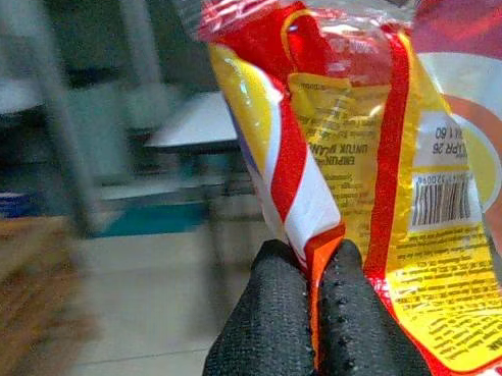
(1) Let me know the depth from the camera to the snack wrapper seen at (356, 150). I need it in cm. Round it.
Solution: approx. 12cm
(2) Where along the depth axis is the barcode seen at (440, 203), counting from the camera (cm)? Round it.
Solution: approx. 13cm
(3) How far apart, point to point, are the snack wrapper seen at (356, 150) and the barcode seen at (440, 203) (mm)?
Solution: approx. 36mm
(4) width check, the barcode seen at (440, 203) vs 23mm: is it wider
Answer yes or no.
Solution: no
